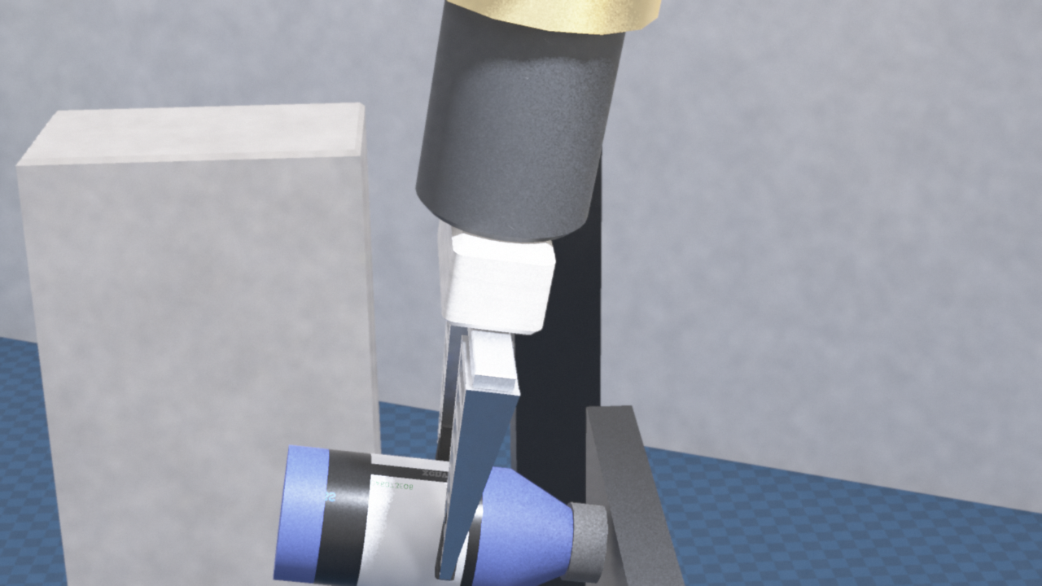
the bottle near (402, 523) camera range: 620 mm
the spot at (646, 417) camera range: 2728 mm
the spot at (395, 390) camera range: 2902 mm
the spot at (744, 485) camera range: 2615 mm
